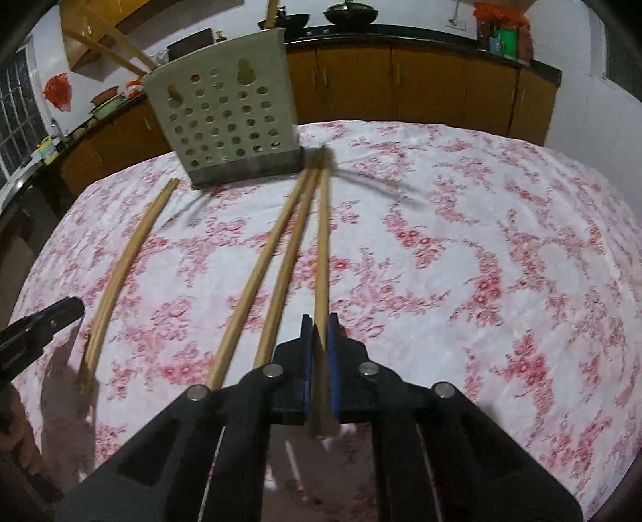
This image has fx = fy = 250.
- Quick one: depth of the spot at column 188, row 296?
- 15.7 cm.
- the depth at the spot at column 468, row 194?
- 19.5 cm.
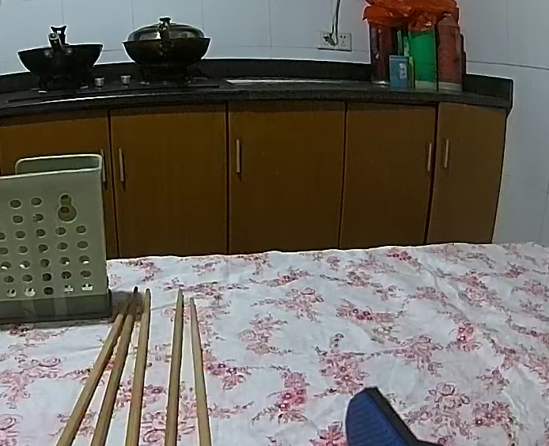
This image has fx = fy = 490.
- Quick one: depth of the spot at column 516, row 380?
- 37.2 cm.
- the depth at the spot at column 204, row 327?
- 43.7 cm.
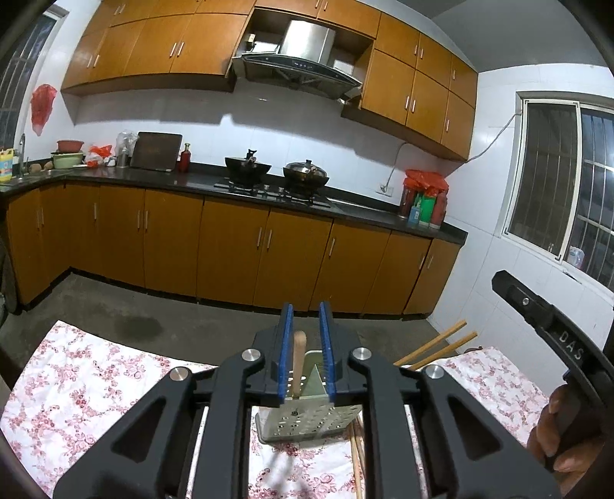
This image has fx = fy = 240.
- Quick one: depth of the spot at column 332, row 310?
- 167.1 cm.
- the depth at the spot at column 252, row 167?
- 137.3 cm.
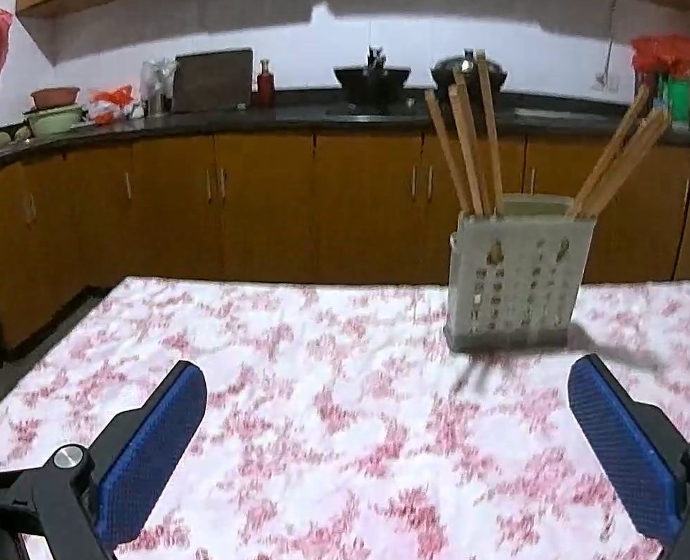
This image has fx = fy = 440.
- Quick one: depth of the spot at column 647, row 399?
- 32.8 cm.
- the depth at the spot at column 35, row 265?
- 148.3 cm.
